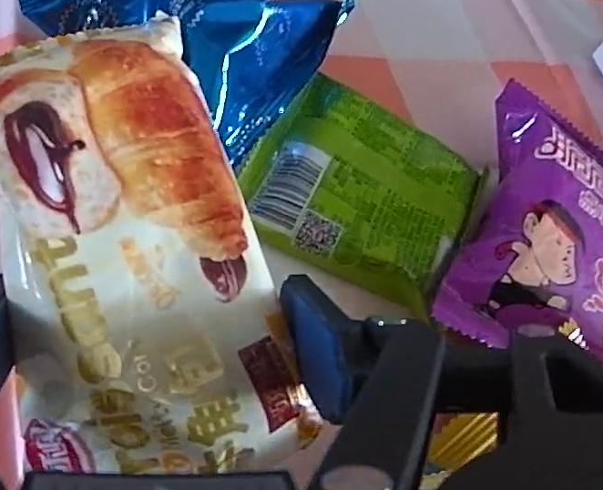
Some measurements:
Q1. Between the spot at pixel <278, 398> and the spot at pixel <331, 59>, what's the distance? In cm, please. A rough figure will do.
A1. 16

Q2. Along the viewing direction, how far away is the spot at pixel <444, 199>? In cm, please. A rough figure will do.
A2. 23

Q3. I want the one farther from the camera, the spot at pixel <596, 205> or the spot at pixel <582, 364>.
A3. spot at pixel <596, 205>

